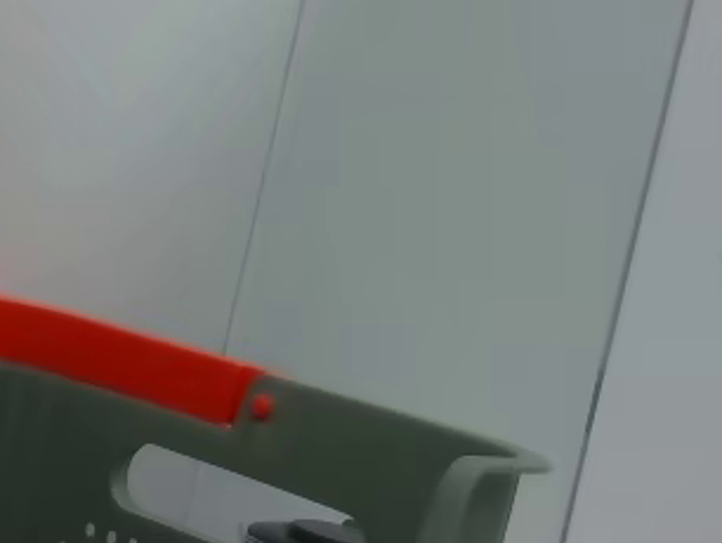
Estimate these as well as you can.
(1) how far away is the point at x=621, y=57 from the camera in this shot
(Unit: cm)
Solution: 92.9 cm
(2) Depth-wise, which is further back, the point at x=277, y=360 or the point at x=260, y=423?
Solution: the point at x=277, y=360
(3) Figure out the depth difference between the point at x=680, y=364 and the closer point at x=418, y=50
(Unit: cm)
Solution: 21.4 cm
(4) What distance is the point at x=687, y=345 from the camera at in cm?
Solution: 96.9 cm
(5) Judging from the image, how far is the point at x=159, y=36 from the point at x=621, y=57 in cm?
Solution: 40.7 cm
